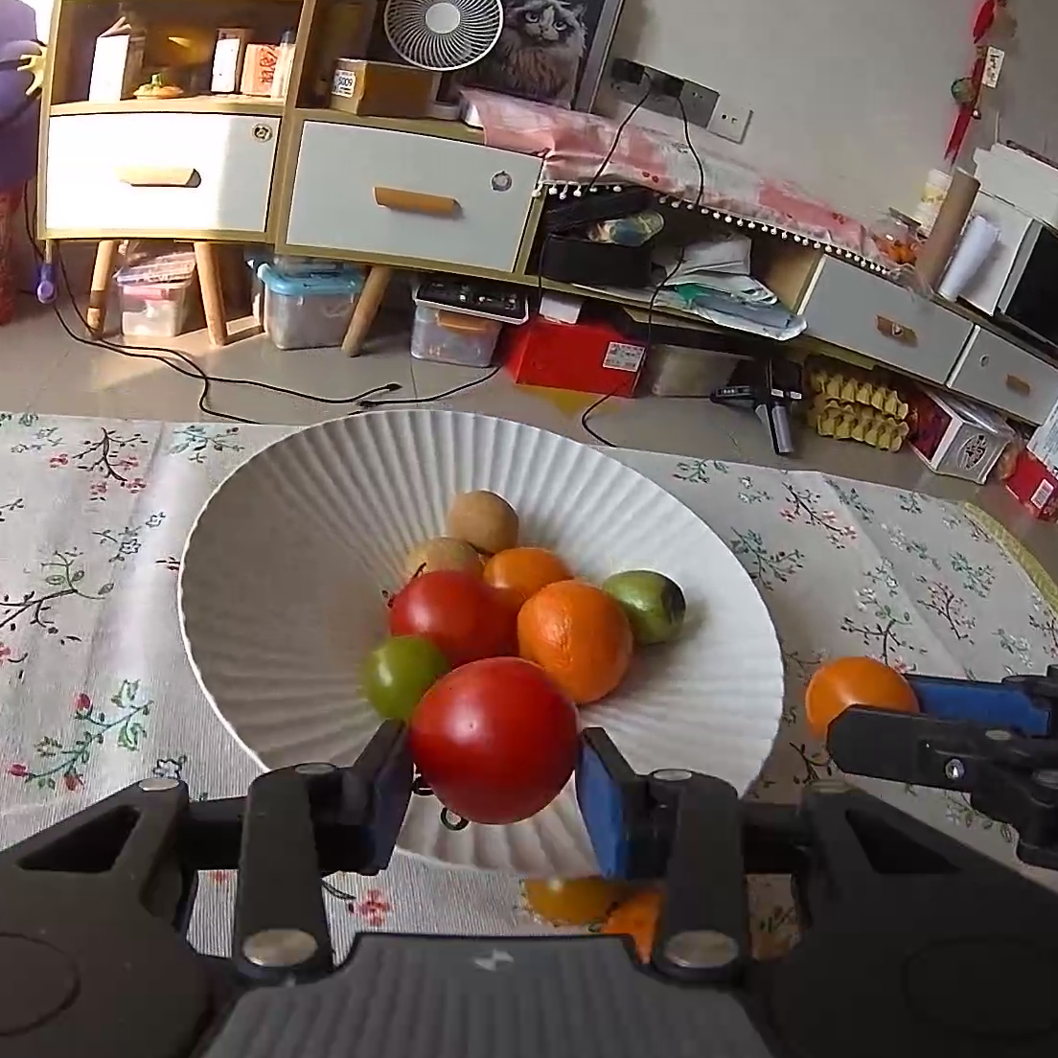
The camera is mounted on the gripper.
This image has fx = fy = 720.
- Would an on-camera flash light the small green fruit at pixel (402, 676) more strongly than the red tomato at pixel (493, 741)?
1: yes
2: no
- 2
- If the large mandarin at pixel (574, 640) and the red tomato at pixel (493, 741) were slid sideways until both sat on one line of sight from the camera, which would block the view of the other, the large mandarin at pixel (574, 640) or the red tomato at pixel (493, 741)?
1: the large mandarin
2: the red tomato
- 2
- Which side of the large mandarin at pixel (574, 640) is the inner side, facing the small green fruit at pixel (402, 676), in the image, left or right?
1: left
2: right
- 1
